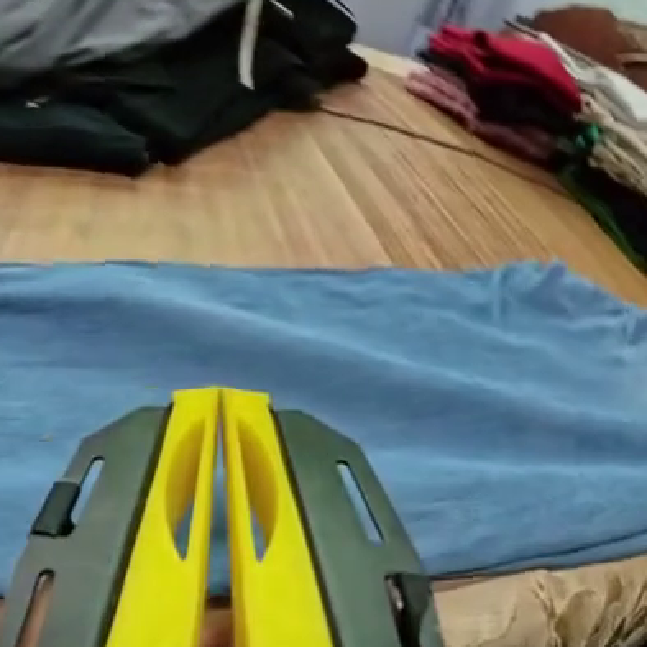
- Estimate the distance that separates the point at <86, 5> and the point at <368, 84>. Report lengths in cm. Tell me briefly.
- Roughly 113.4cm in a straight line.
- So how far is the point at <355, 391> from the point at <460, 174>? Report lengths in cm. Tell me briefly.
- Roughly 93.1cm.
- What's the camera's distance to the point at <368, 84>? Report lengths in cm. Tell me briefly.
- The point at <368, 84> sits about 163.7cm away.
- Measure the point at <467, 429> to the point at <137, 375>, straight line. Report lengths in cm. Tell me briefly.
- They're about 31.9cm apart.
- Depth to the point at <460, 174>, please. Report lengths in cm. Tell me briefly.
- 118.1cm from the camera.
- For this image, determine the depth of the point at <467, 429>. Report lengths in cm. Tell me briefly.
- Approximately 45.2cm.
